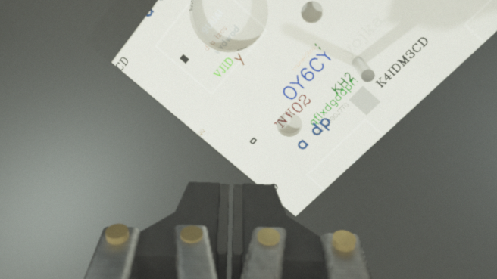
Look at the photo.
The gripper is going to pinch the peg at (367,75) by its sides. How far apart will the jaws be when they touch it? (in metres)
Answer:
0.004
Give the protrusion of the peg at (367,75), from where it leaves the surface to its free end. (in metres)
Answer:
0.024
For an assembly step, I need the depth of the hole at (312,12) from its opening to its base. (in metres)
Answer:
0.005
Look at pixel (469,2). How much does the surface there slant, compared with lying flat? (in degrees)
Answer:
0
